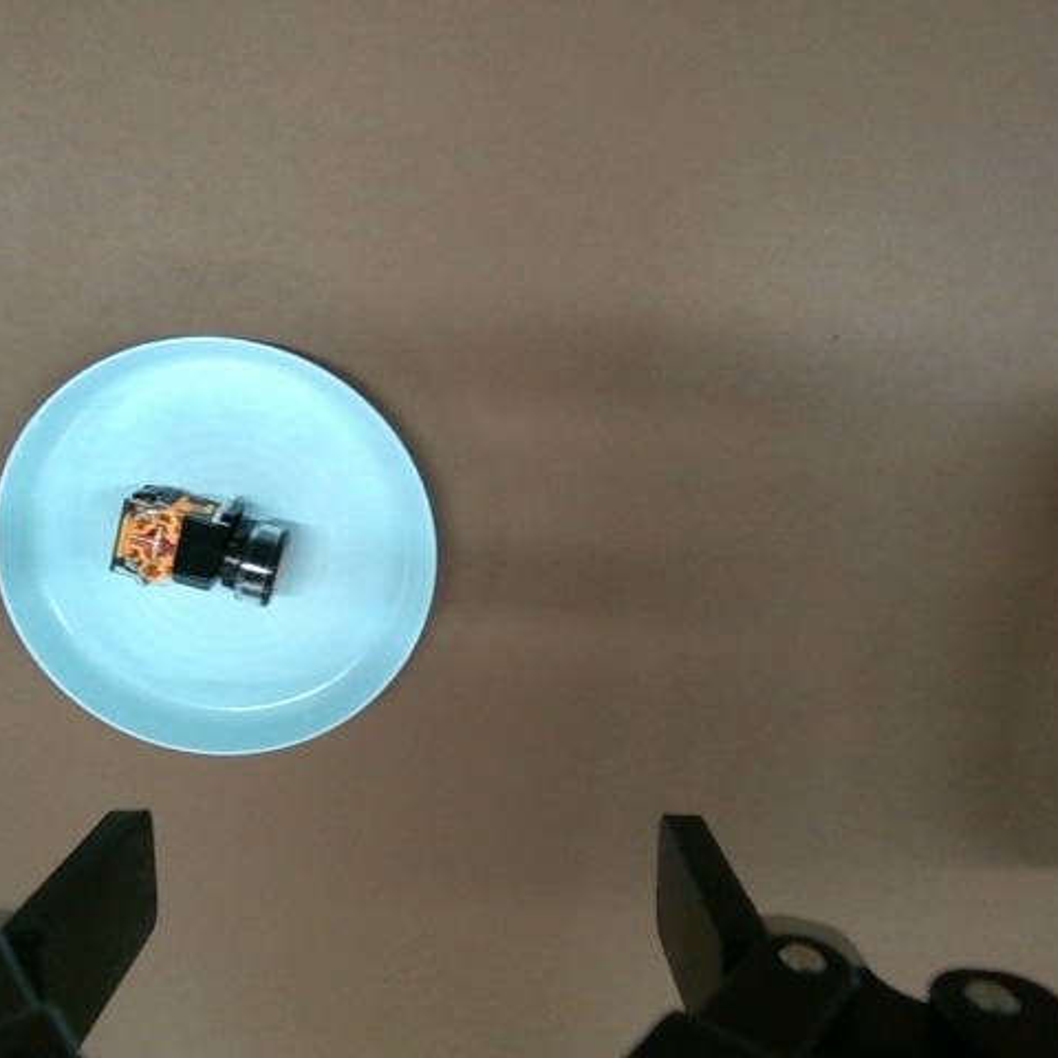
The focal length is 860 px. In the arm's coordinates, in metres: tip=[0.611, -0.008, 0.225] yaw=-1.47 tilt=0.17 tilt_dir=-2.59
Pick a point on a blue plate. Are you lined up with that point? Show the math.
Blue plate: at (192, 671)
Where the gripper would land: (400, 563)
Offset right in the picture ≈ -0.096 m
Offset up in the picture ≈ -0.049 m
Picture right, in the arm's axes = (cos(yaw), sin(yaw)) = (cos(-1.47), sin(-1.47)) = (0.101, -0.995)
Picture up, in the arm's axes = (-sin(yaw), cos(yaw)) = (0.995, 0.101)
Move = offset right × picture right + offset up × picture up = -0.096 × (0.101, -0.995) + (-0.049) × (0.995, 0.101) = (-0.058, 0.091) m
Target = tip + move = (0.611, -0.008) + (-0.058, 0.091) = (0.553, 0.083) m
Length of the move = √((-0.058)² + 0.091²) = 0.108 m
Lined up (within 0.02 m)? 0.108 ≥ 0.02, so no
